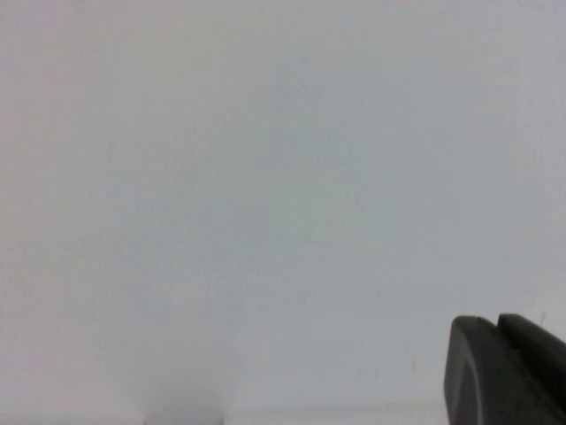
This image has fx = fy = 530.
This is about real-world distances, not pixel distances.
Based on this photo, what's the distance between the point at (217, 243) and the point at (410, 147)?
about 19.4 centimetres
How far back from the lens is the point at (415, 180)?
about 48.0 centimetres
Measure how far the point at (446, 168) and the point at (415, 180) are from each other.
about 2.9 centimetres
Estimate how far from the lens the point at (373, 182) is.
about 47.9 centimetres
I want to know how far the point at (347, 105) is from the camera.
about 45.6 centimetres
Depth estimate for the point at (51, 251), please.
about 48.6 centimetres
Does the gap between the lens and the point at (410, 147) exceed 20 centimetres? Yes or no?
yes
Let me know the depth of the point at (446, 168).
about 47.8 centimetres
